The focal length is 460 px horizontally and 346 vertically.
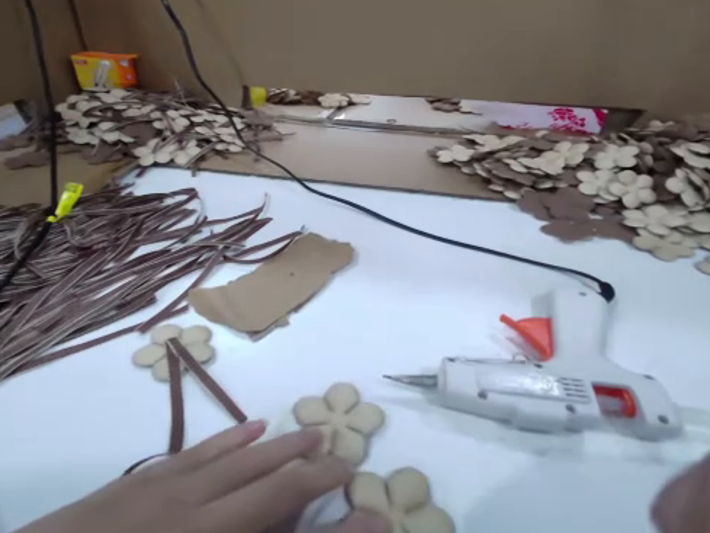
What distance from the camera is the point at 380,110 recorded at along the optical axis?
24.99 inches

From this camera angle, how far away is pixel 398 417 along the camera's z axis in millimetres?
277

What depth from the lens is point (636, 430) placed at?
0.276 m

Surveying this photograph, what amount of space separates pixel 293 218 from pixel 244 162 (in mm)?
143

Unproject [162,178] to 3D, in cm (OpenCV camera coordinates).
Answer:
(-20.5, -12.5, 46.0)

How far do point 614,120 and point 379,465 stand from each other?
537 millimetres

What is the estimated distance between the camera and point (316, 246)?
37.6cm

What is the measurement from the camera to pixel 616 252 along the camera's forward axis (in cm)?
39.7

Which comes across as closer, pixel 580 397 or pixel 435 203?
pixel 580 397

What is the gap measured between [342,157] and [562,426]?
1.220ft

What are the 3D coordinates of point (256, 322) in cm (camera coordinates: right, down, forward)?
(-6.4, 4.3, 31.2)

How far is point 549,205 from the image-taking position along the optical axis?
0.430m

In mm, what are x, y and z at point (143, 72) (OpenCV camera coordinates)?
(-285, -342, 534)

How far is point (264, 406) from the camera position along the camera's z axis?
272 millimetres

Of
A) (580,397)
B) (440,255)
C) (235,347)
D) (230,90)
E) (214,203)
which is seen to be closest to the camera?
(580,397)

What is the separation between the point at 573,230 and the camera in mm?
416

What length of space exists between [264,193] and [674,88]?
1.515 feet

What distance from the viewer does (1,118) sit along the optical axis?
0.531m

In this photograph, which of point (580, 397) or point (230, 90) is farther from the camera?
point (230, 90)

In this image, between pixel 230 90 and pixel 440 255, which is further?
pixel 230 90

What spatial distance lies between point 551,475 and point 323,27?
53.1cm

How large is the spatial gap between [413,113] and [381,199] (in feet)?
0.935

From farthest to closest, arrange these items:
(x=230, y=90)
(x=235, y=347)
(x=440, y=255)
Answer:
(x=230, y=90)
(x=440, y=255)
(x=235, y=347)
